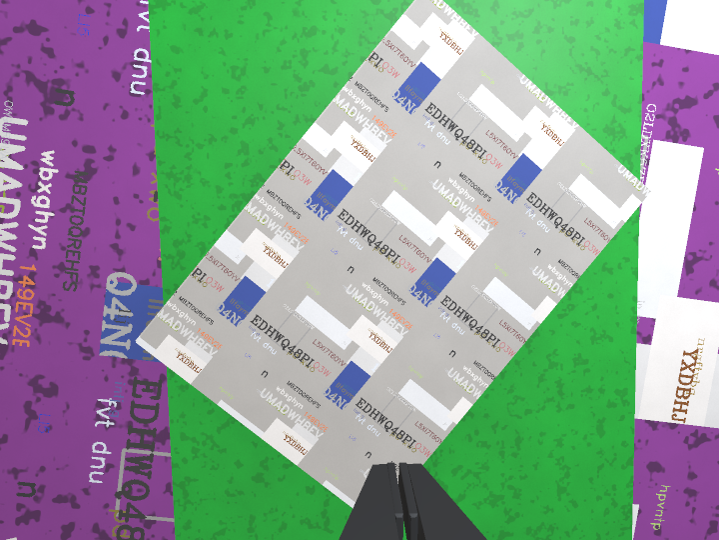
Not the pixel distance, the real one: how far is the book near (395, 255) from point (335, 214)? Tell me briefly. Best guess: 0.039 meters.
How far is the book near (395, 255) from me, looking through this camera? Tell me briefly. Roughly 0.221 meters from the viewpoint.
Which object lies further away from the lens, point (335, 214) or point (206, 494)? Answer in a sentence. My answer is point (206, 494).
